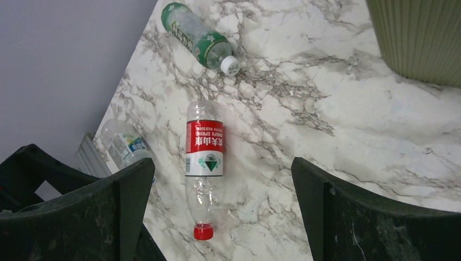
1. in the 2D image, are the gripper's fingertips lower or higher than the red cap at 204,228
Higher.
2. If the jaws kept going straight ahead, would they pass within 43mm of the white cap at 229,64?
No.
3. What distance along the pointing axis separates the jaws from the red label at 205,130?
165mm.
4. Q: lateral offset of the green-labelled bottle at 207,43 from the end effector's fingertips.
Left: 32mm.
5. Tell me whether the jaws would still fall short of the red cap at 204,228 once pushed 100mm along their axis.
No.
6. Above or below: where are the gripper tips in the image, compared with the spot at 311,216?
Above.
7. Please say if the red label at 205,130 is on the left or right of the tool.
Left.
